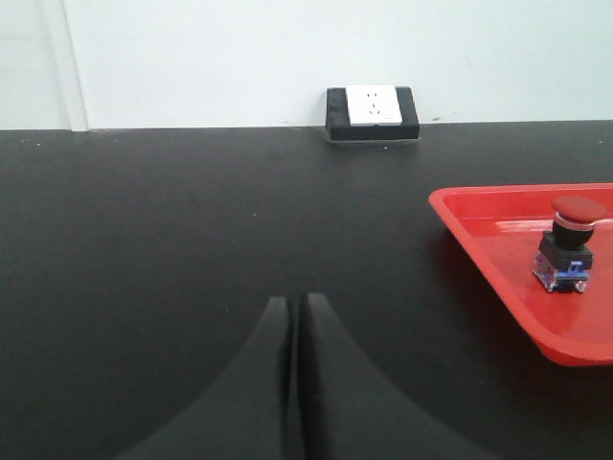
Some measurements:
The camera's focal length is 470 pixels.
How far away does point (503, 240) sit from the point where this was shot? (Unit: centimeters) 48.2 cm.
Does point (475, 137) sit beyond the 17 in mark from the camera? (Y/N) Y.
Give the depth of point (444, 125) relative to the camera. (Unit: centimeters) 85.6 cm.
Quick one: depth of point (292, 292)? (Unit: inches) 16.0 in.
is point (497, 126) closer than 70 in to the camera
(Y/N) Y.
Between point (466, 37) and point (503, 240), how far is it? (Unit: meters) 0.463 m.
